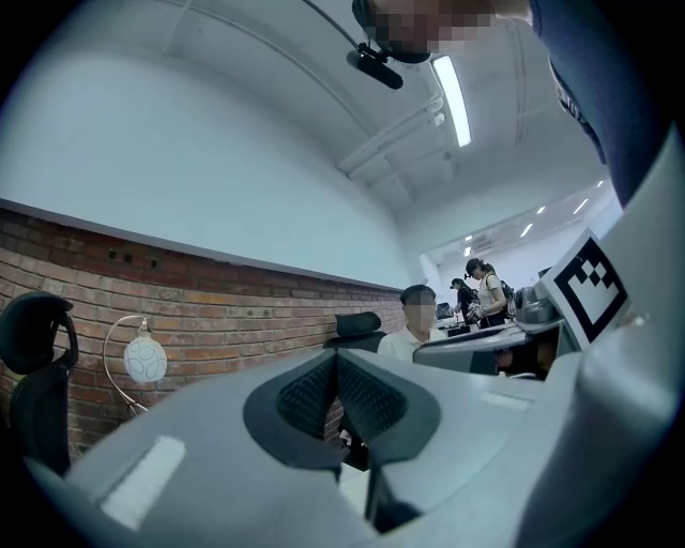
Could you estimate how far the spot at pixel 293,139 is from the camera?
120 cm.

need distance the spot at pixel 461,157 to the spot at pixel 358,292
315 cm.

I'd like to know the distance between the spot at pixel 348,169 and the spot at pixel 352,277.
141 cm.

